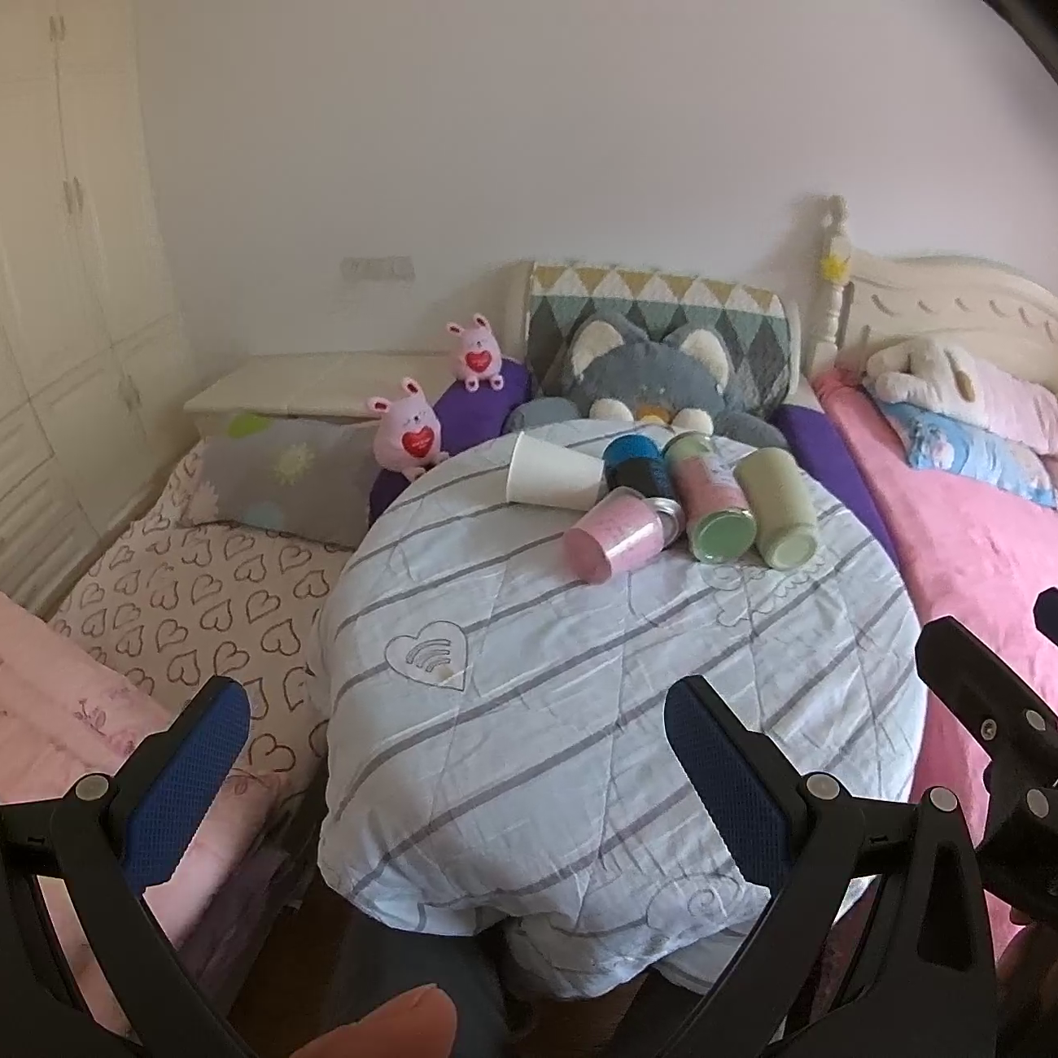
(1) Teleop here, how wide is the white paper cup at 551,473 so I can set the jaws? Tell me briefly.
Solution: Something like 6.0 cm.
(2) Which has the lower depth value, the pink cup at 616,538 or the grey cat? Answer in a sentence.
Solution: The pink cup is closer.
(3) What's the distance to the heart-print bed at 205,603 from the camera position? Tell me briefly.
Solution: Looks like 103.9 cm.
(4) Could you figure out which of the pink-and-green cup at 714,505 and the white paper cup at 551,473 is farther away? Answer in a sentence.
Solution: The white paper cup, it's more distant.
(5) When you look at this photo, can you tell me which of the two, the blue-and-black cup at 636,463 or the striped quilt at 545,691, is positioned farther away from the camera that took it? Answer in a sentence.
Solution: The farther one is the blue-and-black cup.
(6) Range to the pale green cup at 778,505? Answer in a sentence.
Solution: The pale green cup at 778,505 sits about 38.8 cm away.
